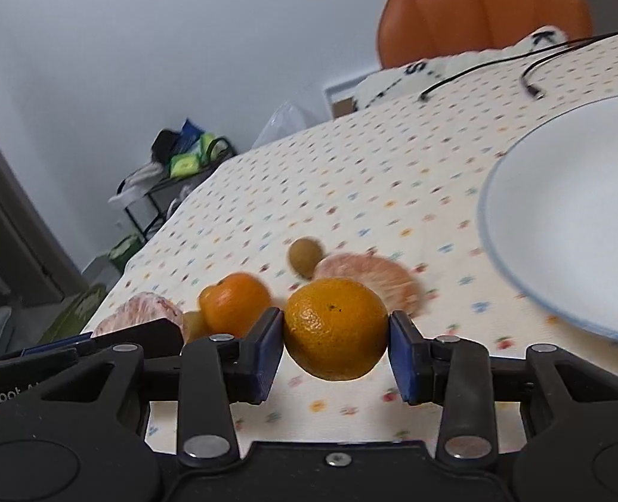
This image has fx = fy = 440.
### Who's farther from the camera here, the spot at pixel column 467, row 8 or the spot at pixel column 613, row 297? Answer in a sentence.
The farther one is the spot at pixel column 467, row 8.

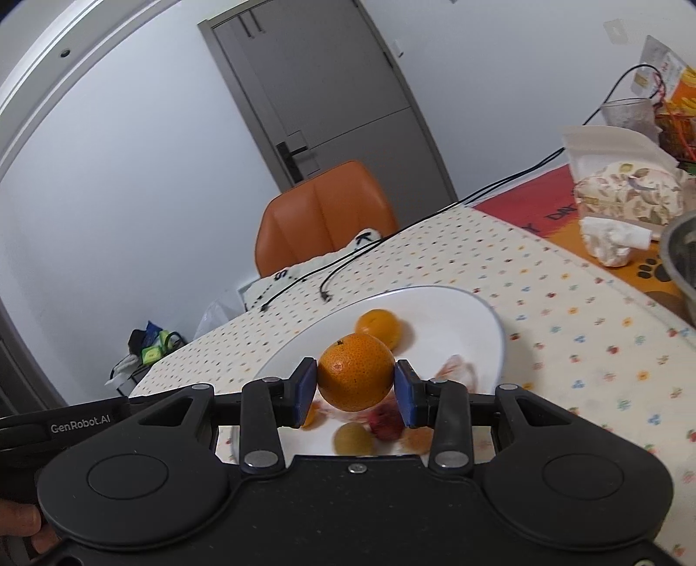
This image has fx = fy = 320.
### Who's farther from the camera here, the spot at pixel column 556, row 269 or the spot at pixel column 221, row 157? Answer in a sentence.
The farther one is the spot at pixel column 221, row 157.

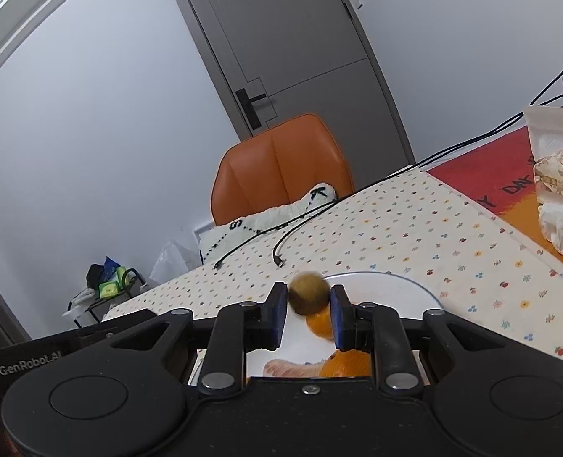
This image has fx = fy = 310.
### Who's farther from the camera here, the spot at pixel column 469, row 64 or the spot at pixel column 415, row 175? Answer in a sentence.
The farther one is the spot at pixel column 469, row 64.

